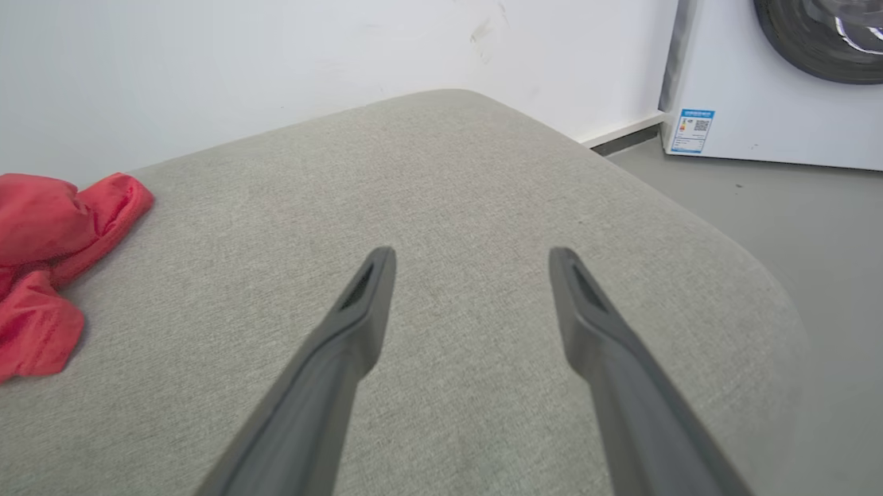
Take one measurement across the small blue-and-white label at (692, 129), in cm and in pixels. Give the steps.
Real size ≈ 9.9 cm
Edges: (686, 152), (698, 109)
Size in the image = √((698 − 686)² + (152 − 109)²) = 45 px
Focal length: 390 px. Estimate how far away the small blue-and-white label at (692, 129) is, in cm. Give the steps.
Depth = focal length × real size / size in the image = 390 × 9.9 / 45 = 85.8 cm
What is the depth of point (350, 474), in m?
0.175
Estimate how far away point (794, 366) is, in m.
0.220
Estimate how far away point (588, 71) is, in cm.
83.3
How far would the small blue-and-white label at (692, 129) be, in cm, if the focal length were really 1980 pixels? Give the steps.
Depth = focal length × real size / size in the image = 1980 × 9.9 / 45 = 435.6 cm
